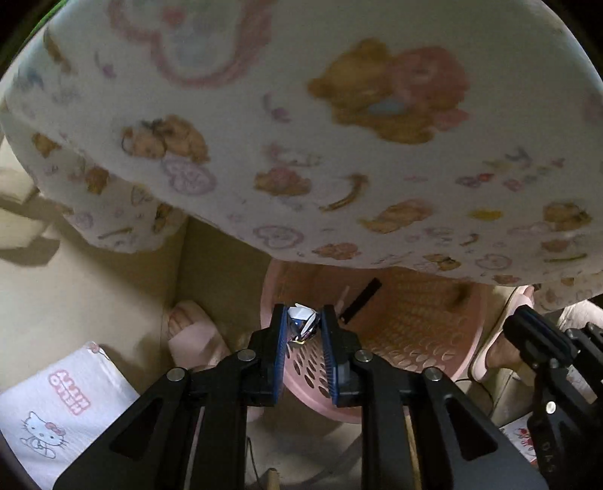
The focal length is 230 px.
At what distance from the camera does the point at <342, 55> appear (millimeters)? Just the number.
30
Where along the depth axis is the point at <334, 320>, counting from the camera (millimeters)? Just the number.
103
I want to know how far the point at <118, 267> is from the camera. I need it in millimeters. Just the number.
236
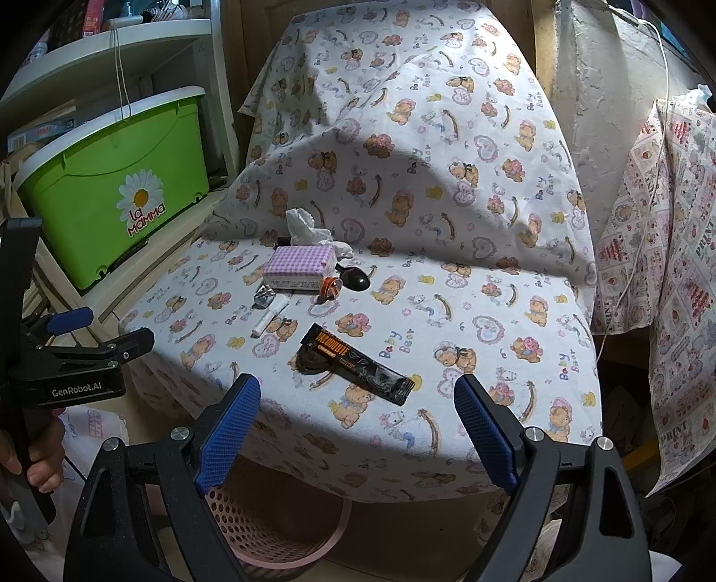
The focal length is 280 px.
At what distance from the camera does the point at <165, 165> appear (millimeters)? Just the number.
408
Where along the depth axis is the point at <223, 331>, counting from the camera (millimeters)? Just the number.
264
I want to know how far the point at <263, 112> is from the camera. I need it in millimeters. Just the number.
429
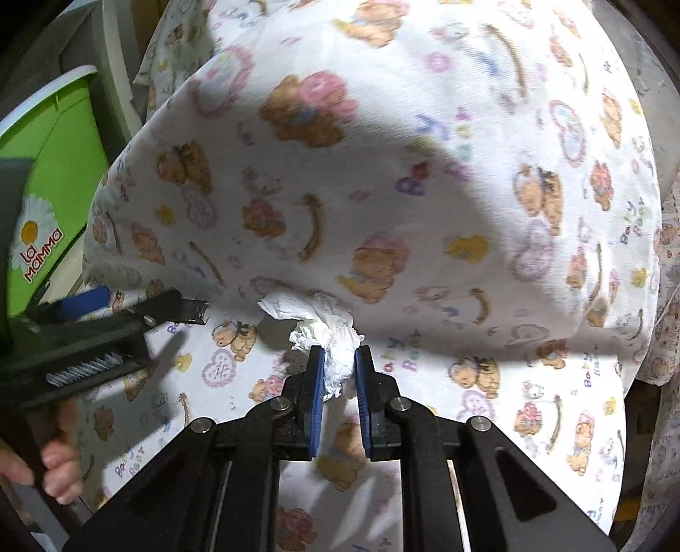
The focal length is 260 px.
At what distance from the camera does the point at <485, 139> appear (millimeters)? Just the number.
73
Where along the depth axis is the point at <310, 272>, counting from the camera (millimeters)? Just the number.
138
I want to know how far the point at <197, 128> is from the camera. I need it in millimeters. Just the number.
85
